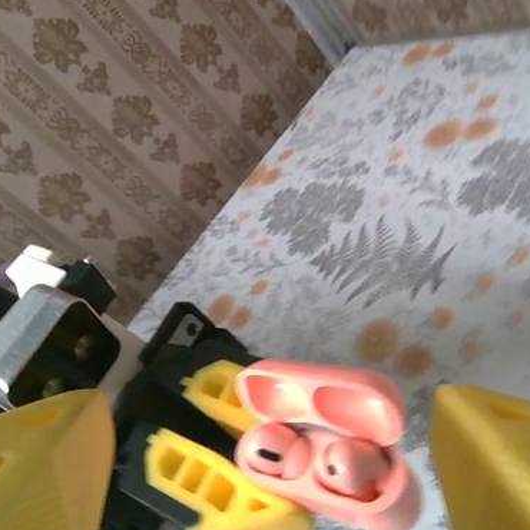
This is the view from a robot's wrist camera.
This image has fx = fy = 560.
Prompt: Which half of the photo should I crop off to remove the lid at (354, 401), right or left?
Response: right

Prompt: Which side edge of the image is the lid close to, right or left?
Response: right

